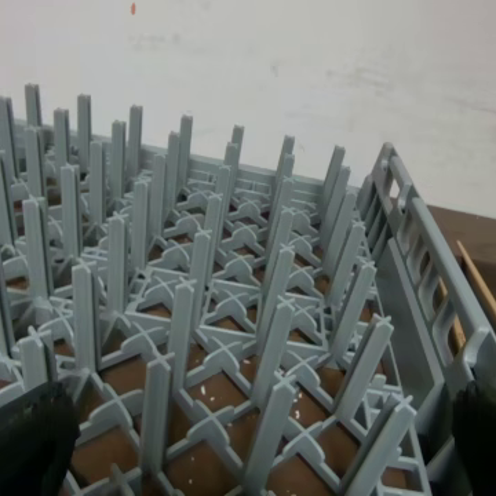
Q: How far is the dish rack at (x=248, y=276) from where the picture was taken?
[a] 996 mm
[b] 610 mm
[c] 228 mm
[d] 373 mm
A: d
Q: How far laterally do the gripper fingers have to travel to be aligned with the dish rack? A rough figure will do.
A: 9 mm left
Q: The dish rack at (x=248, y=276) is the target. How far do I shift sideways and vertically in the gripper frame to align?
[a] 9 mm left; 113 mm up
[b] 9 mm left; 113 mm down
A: b
